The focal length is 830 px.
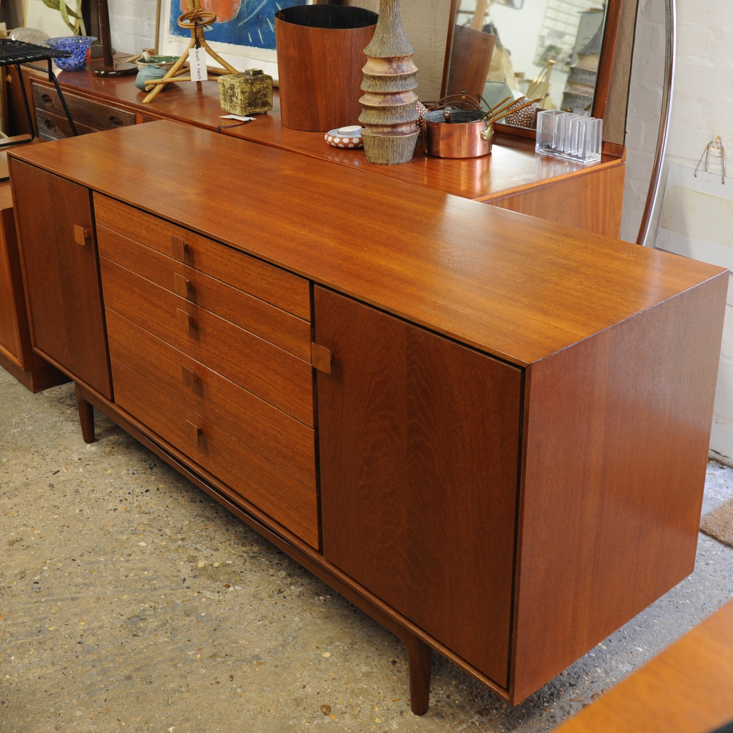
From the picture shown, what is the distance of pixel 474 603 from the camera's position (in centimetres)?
129

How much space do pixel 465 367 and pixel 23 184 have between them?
1.54 m

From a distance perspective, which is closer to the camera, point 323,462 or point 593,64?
point 323,462

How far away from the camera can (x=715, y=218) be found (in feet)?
6.77

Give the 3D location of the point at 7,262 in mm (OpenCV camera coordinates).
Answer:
(-1069, -310, 2475)

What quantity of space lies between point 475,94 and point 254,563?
137 centimetres

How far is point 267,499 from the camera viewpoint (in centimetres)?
171

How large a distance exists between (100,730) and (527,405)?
102 cm

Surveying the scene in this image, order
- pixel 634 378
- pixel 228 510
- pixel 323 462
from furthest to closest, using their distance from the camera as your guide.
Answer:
pixel 228 510 > pixel 323 462 > pixel 634 378

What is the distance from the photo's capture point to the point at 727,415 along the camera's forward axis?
2.21 m

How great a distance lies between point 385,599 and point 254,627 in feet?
1.33

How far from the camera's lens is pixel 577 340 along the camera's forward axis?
1.13m

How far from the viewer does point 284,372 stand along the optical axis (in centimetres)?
153

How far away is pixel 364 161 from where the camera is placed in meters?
2.09

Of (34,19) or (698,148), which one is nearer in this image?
(698,148)

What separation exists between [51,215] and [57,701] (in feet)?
3.85

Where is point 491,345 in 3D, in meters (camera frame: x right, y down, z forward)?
(0.17, -0.03, 1.13)

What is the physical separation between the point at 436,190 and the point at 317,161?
39 cm

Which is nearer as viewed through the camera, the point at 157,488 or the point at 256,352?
the point at 256,352

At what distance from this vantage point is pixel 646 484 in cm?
135

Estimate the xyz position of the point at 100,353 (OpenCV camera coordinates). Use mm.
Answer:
(-683, -33, 2133)

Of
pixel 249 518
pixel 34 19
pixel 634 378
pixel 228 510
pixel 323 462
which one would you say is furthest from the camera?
pixel 34 19

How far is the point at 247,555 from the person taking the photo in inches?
77.9
